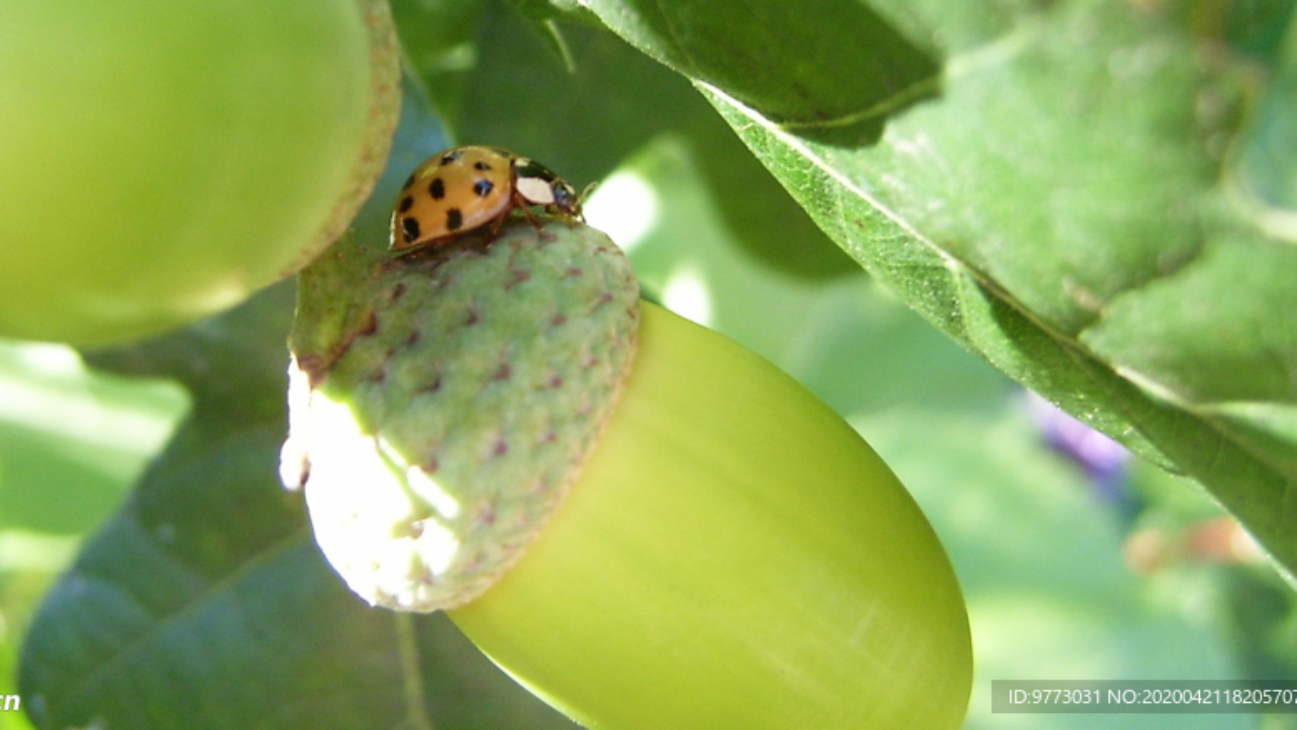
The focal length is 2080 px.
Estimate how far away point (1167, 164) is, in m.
0.057
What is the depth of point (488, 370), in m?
0.073
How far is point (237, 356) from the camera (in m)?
0.104
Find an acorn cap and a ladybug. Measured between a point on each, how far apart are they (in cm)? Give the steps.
Acorn cap: at (453, 398), depth: about 7.3 cm
Ladybug: at (473, 196), depth: about 7.7 cm
Gap in the image plane: about 0.7 cm
Depth gap = 7.7 - 7.3 = 0.4 cm
Total distance = sqrt(gap in the image plane^2 + depth gap^2) = sqrt(0.7^2 + 0.4^2) = 0.8 cm
